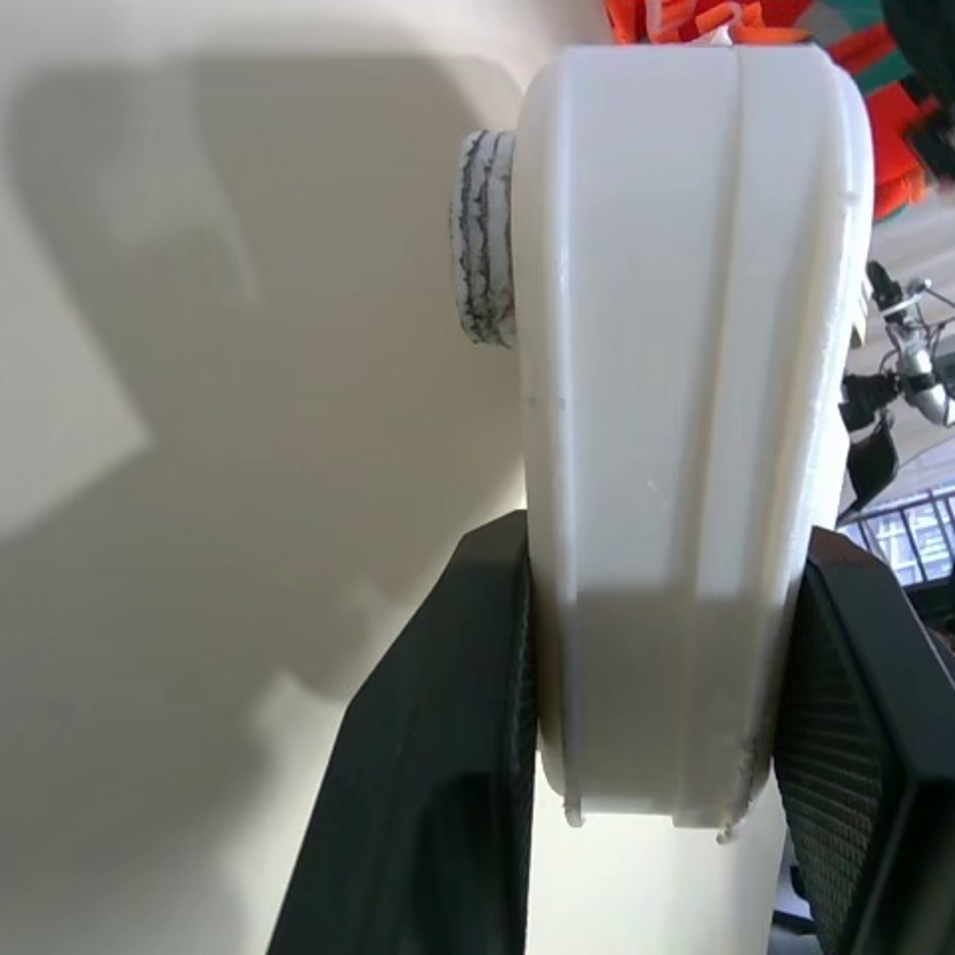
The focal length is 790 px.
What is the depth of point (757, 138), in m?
0.062
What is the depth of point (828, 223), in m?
0.062
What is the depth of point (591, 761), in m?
0.079
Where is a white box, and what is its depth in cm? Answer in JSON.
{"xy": [683, 398], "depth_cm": 6.4}
